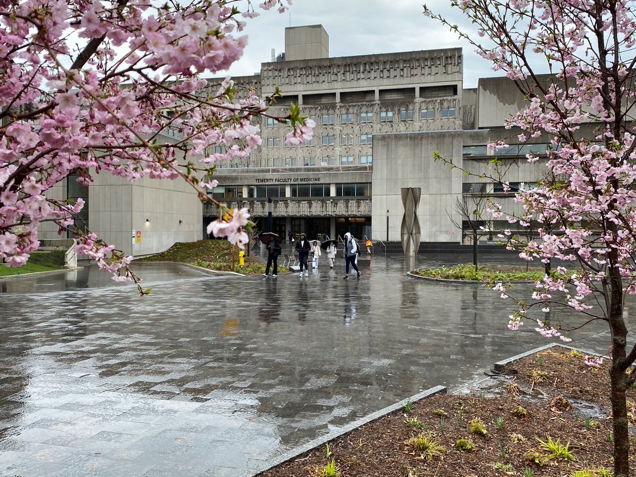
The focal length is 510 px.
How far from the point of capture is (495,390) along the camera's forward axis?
6955 millimetres

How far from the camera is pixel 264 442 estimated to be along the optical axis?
212 inches

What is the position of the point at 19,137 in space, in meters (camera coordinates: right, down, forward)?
(-1.68, -0.57, 2.82)

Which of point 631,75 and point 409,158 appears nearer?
point 631,75

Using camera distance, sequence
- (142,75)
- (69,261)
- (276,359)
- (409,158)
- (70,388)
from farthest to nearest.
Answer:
(409,158) → (69,261) → (276,359) → (70,388) → (142,75)

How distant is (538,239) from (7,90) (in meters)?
27.2

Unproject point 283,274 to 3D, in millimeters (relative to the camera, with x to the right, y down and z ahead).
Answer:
(-1717, 1768, 25019)

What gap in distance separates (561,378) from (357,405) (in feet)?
10.2

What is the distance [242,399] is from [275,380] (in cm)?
90

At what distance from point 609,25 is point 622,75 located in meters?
0.53

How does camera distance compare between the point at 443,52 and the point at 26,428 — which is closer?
the point at 26,428

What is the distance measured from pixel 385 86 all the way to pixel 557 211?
7263 centimetres

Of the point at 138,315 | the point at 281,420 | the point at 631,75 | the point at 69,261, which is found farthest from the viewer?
the point at 69,261

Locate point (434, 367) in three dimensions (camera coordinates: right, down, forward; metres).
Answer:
(1.90, 2.11, 8.33)

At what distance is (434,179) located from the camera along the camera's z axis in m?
52.0

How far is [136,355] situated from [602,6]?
842 centimetres

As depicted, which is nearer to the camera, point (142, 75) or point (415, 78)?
point (142, 75)

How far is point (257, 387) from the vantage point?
721cm

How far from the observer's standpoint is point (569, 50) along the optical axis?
5677 mm

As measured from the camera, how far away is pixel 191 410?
6307 millimetres

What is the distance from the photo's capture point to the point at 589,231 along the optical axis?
6.38 metres

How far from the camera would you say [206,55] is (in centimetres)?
256

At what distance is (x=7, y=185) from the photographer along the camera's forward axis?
282 centimetres
